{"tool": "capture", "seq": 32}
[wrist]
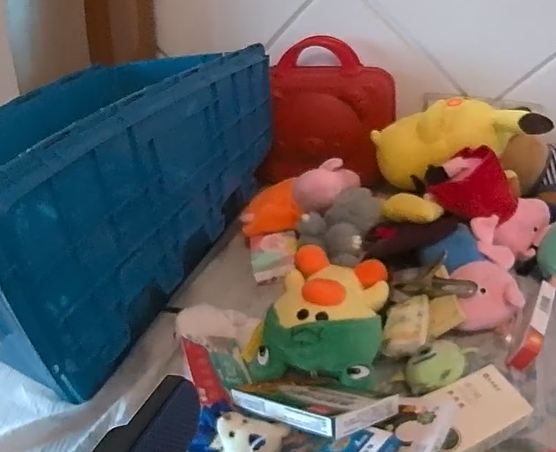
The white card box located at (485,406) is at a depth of thirty-six centimetres.
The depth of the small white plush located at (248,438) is thirty-three centimetres.
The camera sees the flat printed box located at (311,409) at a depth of thirty-three centimetres.
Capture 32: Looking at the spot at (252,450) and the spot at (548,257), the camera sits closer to the spot at (252,450).
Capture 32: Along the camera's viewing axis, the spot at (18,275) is thirty-two centimetres out.
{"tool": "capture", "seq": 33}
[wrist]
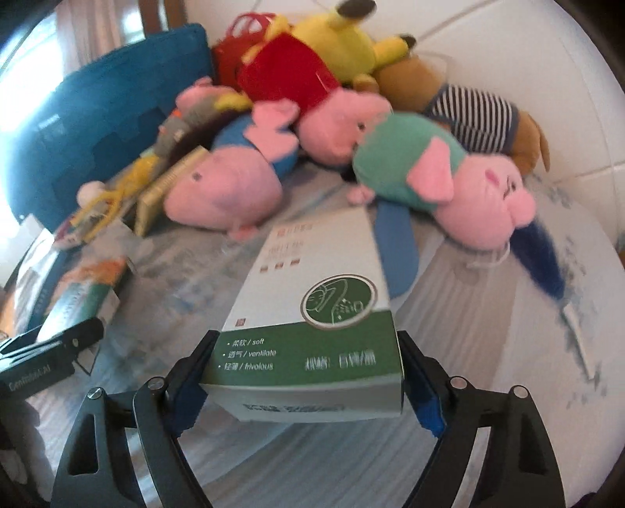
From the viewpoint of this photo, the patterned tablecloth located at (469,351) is fourteen centimetres away.
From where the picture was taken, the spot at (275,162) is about twenty-two centimetres away.
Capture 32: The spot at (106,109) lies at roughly forty-two centimetres from the camera.
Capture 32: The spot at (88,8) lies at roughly eighty-three centimetres from the camera.
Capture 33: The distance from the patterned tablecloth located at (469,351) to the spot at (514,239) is fourteen centimetres.
